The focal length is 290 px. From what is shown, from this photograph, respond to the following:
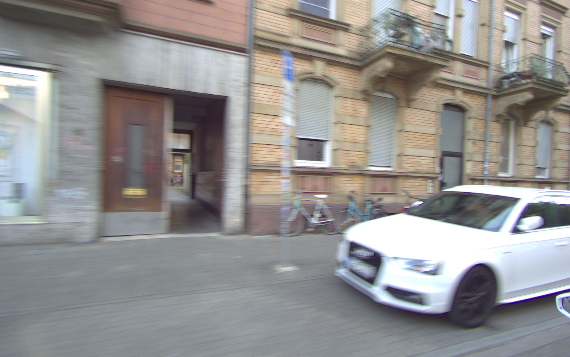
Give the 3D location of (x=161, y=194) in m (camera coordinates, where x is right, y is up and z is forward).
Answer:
(-2.76, -0.29, 6.40)

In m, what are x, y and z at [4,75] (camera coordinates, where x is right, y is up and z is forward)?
(-5.29, 1.89, 5.46)

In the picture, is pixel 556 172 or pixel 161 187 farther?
pixel 556 172

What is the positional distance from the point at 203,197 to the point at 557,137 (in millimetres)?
14442

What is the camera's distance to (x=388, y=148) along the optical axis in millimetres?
8670

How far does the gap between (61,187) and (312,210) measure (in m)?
5.15

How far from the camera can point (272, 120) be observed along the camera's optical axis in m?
7.00

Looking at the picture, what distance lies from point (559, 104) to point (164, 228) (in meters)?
14.8

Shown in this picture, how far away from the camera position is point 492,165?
1027cm

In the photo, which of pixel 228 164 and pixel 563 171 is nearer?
pixel 228 164

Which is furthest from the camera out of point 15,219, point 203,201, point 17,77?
point 203,201

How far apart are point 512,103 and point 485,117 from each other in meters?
1.78

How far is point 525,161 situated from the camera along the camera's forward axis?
431 inches

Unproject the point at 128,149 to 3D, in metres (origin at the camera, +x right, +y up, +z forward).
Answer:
(-3.32, 0.62, 6.09)

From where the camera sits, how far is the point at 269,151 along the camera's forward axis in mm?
7050

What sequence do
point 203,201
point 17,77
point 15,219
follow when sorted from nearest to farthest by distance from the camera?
point 15,219 < point 17,77 < point 203,201

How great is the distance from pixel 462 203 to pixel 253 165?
4.25 metres

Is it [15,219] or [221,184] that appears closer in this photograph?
[15,219]

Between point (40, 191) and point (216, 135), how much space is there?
4865 mm

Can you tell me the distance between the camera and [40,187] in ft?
17.2

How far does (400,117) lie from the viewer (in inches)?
336

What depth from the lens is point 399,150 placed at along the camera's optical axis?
8.50 metres

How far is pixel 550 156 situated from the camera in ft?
38.2
